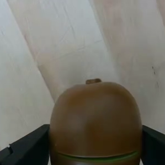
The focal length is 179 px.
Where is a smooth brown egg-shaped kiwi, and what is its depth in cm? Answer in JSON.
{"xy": [96, 135], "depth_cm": 9.0}
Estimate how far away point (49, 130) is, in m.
0.10
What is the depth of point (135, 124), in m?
0.10
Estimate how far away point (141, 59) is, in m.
0.14
